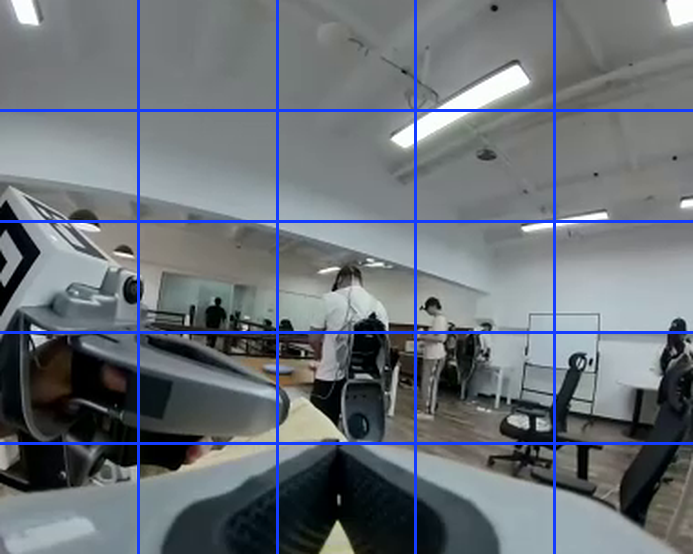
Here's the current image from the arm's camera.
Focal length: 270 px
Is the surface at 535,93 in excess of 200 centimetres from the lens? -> Yes
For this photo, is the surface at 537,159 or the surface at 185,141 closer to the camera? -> The surface at 185,141
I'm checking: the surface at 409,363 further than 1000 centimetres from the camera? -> No
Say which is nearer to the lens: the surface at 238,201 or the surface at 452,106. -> The surface at 452,106
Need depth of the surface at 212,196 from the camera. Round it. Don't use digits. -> Two hundred ninety centimetres
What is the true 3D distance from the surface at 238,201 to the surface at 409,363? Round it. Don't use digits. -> Five hundred twenty-two centimetres
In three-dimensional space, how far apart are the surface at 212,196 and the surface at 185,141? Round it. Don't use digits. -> Seventy-six centimetres
